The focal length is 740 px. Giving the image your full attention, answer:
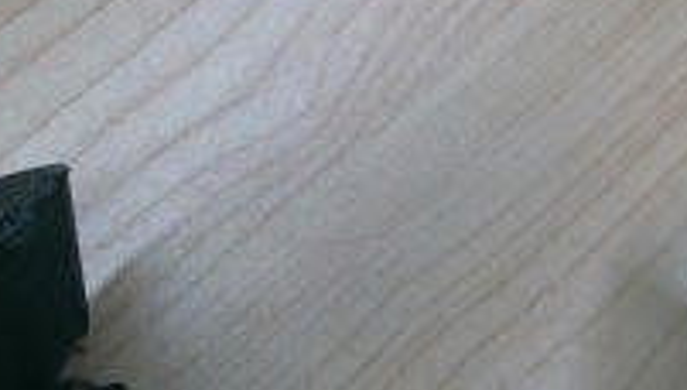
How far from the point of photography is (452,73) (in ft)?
0.380

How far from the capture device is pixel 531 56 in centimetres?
11.8

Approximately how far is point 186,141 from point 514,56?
0.053 metres

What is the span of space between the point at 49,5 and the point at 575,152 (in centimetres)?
8.6

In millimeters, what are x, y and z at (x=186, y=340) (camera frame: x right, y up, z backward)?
(-21, -19, -97)

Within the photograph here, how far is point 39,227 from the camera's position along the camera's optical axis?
0.080 m

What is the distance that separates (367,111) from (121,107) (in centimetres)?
3.7

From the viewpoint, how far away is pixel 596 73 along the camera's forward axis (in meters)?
0.116

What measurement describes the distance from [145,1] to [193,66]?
0.051 ft

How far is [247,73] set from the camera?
0.379 feet

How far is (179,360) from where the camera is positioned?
9.5cm

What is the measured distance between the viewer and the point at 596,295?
10.0 cm

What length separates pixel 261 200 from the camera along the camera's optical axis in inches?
4.17

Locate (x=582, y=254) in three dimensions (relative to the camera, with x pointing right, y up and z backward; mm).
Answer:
(33, -8, -103)

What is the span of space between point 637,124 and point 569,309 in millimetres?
32

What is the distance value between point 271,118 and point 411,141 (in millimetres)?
21

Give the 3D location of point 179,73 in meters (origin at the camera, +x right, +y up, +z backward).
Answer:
(-0.025, 0.019, -0.115)

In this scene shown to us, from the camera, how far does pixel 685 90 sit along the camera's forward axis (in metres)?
0.115
